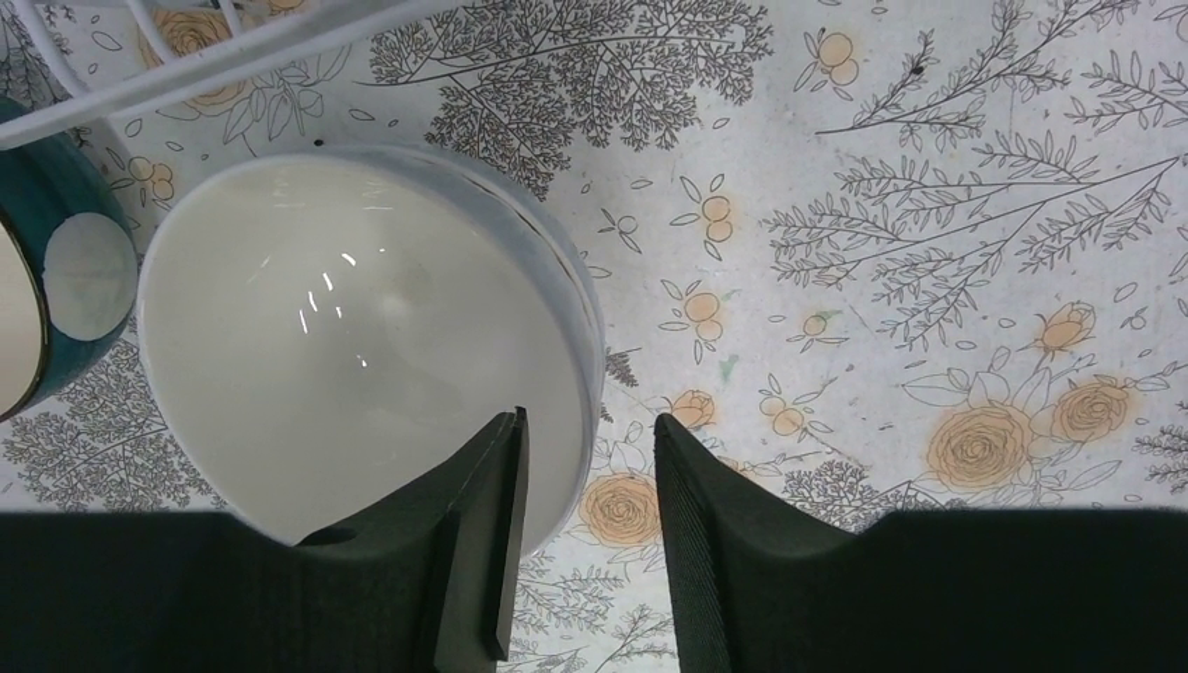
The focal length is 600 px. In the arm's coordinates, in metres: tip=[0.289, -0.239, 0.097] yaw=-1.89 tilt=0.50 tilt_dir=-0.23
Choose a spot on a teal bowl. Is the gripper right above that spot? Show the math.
Teal bowl: pixel (67, 253)
Going straight down, the gripper lands at: (602, 309)
Gap right in the image ≈ -0.160 m
Gap up in the image ≈ 0.031 m
Image right, in the arm's axes = (cos(yaw), sin(yaw)) = (cos(-1.89), sin(-1.89)) = (-0.314, -0.949)
Image up, in the arm's axes = (-sin(yaw), cos(yaw)) = (0.949, -0.314)
Move = gap right × image right + gap up × image up = -0.160 × (-0.314, -0.949) + 0.031 × (0.949, -0.314) = (0.080, 0.142) m
New position = tip + move = (0.289, -0.239) + (0.080, 0.142) = (0.369, -0.097) m
Length of the move = √(0.080² + 0.142²) = 0.163 m
Lined up (within 0.02 m)? 0.163 ≥ 0.02, so no
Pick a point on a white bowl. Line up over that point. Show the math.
White bowl: pixel (369, 309)
Going straight down, the gripper lands at: (602, 309)
Gap right in the image ≈ -0.073 m
Gap up in the image ≈ 0.012 m
Image right, in the arm's axes = (cos(yaw), sin(yaw)) = (cos(-1.89), sin(-1.89)) = (-0.314, -0.949)
Image up, in the arm's axes = (-sin(yaw), cos(yaw)) = (0.949, -0.314)
Move = gap right × image right + gap up × image up = -0.073 × (-0.314, -0.949) + 0.012 × (0.949, -0.314) = (0.034, 0.066) m
New position = tip + move = (0.289, -0.239) + (0.034, 0.066) = (0.323, -0.173) m
Length of the move = √(0.034² + 0.066²) = 0.074 m
Lined up before the move (within 0.02 m)? 0.074 ≥ 0.02, so no
